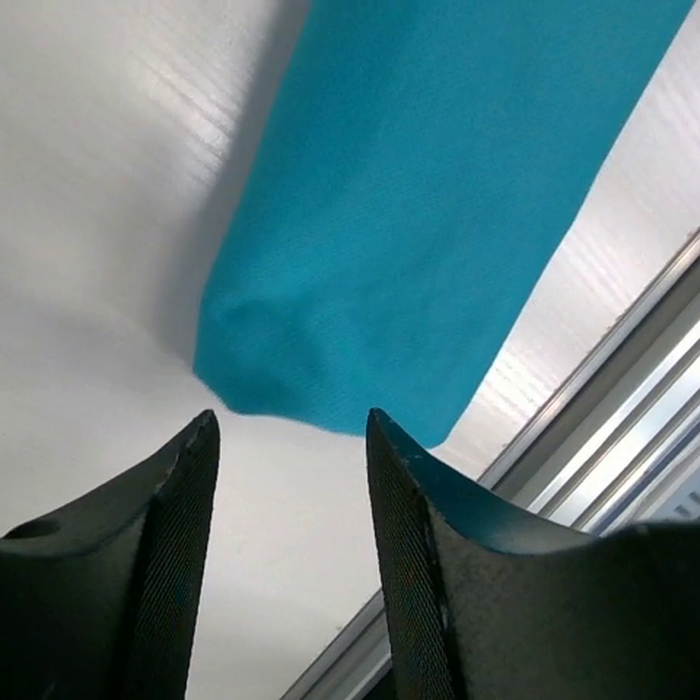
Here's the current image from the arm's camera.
the cloth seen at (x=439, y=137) L/R of the fingertips - Right.
the cloth distance from viewpoint - 174 mm.
